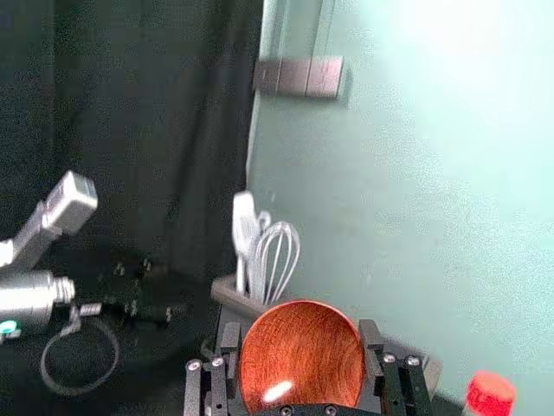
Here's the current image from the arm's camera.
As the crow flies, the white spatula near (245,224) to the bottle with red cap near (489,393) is 255mm.
